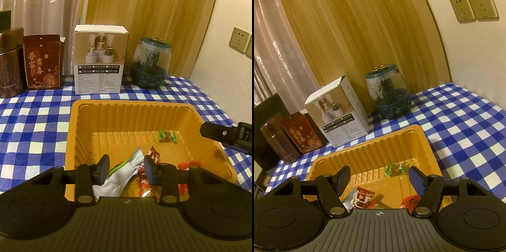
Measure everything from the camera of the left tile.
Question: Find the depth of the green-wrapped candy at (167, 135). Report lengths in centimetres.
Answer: 31.2 centimetres

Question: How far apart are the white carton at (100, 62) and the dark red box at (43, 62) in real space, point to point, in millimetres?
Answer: 161 millimetres

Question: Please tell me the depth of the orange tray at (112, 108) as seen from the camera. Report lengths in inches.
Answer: 11.2 inches

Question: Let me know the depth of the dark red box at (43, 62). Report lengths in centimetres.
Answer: 31.7 centimetres

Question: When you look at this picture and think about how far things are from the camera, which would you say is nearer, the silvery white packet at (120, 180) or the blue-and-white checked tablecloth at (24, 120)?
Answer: the silvery white packet

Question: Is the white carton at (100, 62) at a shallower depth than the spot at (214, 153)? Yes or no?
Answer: no

